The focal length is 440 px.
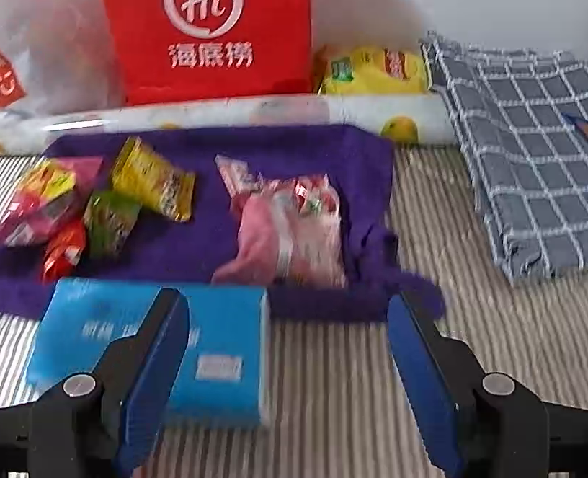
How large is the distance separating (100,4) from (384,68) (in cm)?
39.5

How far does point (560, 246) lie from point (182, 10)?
1.435 feet

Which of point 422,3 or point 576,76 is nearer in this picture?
point 576,76

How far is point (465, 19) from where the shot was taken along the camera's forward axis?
0.524m

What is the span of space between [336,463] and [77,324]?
0.191 m

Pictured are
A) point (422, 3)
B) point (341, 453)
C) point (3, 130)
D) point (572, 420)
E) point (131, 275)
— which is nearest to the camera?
point (572, 420)

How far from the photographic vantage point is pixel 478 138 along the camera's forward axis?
1.260 feet

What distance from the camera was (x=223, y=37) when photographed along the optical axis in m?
0.435

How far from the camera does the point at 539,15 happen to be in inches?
19.93

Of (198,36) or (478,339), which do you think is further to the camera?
(198,36)

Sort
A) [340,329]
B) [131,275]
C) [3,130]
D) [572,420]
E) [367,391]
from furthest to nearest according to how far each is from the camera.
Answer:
1. [3,130]
2. [131,275]
3. [340,329]
4. [367,391]
5. [572,420]

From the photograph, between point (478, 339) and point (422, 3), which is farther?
point (422, 3)

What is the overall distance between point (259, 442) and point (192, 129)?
1.041ft

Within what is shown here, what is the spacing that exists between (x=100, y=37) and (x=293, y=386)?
1.554 ft

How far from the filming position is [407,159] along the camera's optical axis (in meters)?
0.469

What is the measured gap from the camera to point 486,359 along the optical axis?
0.307m

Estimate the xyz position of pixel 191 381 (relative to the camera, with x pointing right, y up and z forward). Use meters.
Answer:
(-0.059, -0.084, 0.246)

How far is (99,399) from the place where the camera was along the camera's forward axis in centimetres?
7.6

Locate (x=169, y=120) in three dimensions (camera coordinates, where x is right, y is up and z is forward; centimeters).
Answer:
(-13.4, 12.5, 45.0)

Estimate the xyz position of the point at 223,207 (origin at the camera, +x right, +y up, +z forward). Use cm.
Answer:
(-6.6, 2.9, 41.3)

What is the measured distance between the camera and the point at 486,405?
0.241ft

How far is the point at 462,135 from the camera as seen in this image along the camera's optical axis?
1.412ft

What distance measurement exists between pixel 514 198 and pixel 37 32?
52.2cm
